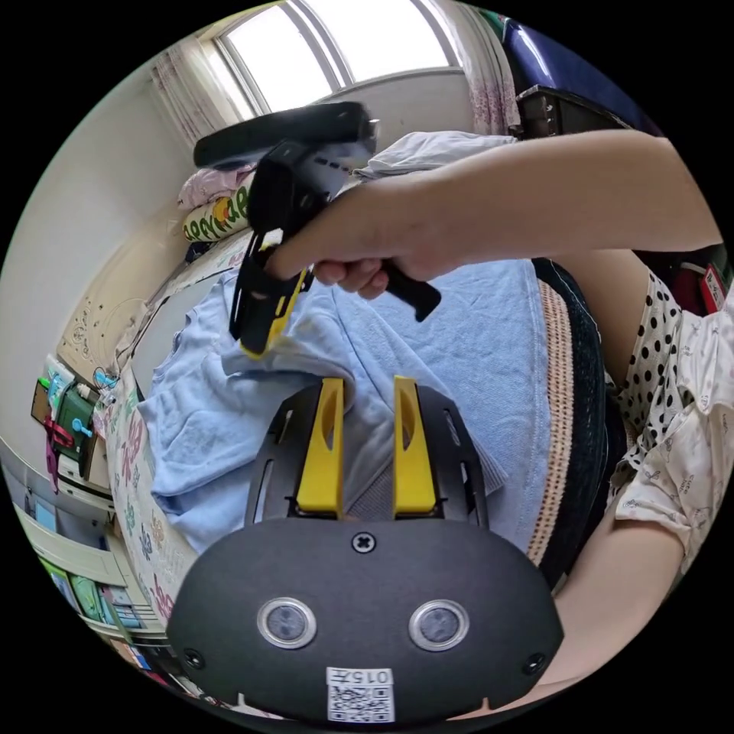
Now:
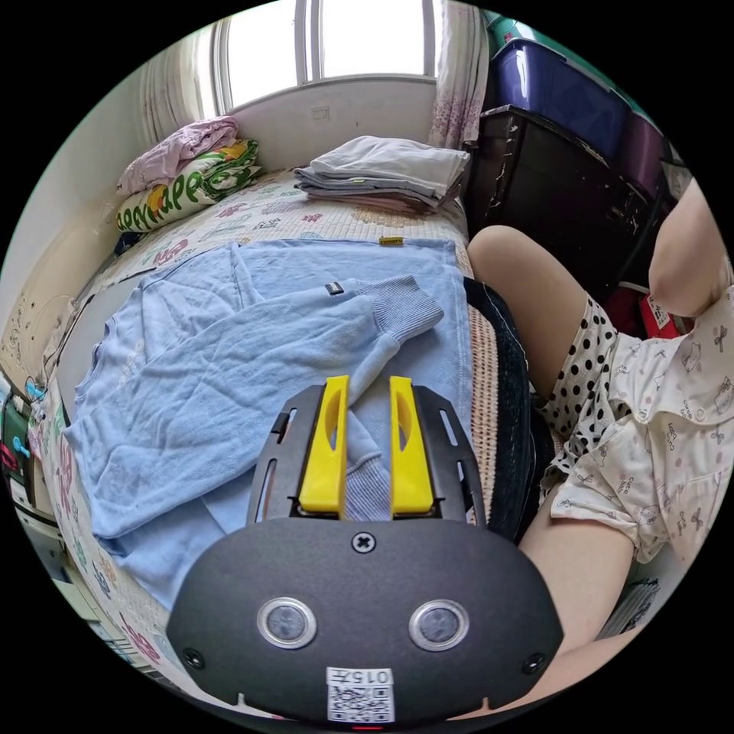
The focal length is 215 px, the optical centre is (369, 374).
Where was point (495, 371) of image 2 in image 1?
[568, 343]
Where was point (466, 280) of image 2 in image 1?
[533, 257]
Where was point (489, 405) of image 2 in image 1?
[565, 375]
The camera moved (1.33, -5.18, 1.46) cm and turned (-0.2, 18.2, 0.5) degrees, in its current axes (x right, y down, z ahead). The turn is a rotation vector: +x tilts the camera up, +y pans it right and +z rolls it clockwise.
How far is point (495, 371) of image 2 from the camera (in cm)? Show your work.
Match in image 1: (568, 343)
Lens distortion: too large to triangulate
Depth by eye ≈ 34.3 cm
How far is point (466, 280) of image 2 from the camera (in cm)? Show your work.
Match in image 1: (533, 257)
Lens distortion: too large to triangulate
Depth by eye ≈ 45.0 cm
